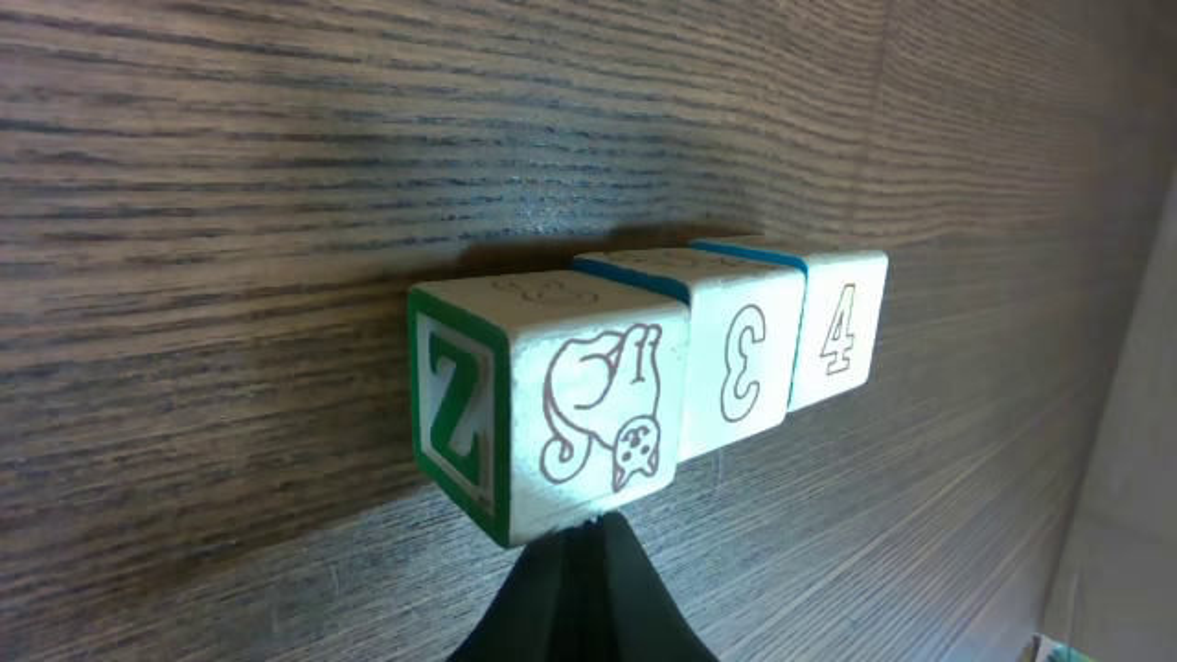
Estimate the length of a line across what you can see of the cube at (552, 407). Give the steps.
True size ≈ 4.0 cm
Edge pixels: (412, 414), (680, 401)
Size in pixels = sqrt((680 - 412)^2 + (414 - 401)^2) = 268 px
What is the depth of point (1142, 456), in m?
0.49
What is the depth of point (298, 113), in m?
0.08
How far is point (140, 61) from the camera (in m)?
0.07
